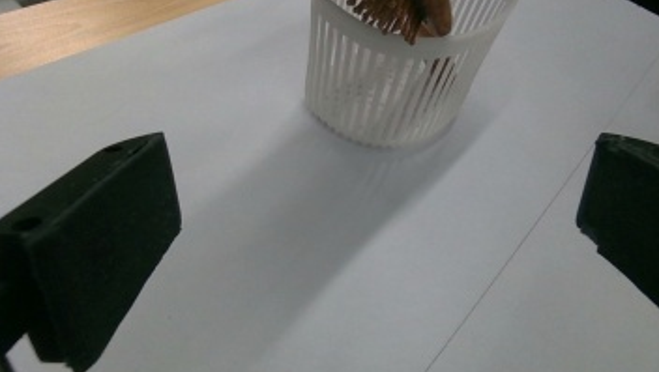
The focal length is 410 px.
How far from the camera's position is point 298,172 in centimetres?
25.3

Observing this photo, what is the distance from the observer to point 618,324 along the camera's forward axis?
0.721ft

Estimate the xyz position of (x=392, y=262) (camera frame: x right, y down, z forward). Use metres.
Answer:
(0.035, 0.043, 0.225)

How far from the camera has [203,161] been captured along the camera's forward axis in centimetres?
24.8

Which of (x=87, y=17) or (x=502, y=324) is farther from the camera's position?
(x=87, y=17)

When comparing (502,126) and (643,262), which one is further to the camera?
(502,126)

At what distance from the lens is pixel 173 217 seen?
0.088 meters

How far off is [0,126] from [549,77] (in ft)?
1.327

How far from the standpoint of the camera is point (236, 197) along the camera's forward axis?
0.777 ft

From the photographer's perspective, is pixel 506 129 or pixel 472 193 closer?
pixel 472 193

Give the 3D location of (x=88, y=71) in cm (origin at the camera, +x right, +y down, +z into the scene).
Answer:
(-16.0, -7.6, 27.9)

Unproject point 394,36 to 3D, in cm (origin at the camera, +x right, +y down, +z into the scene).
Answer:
(3.1, -7.2, 19.3)

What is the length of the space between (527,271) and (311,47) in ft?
0.604

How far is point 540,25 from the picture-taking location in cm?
40.0

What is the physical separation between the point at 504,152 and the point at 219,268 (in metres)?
0.209

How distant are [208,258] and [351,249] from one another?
76mm

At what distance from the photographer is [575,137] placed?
307 mm

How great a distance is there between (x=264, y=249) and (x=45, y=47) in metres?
0.245

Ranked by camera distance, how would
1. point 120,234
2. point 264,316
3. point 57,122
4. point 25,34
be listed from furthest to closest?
point 25,34
point 57,122
point 264,316
point 120,234

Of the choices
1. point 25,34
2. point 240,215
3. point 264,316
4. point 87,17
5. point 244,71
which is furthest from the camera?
point 87,17

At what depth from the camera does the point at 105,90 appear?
27.1 centimetres

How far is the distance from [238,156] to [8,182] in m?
0.120

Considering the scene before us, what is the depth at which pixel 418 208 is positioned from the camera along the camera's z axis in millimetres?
249
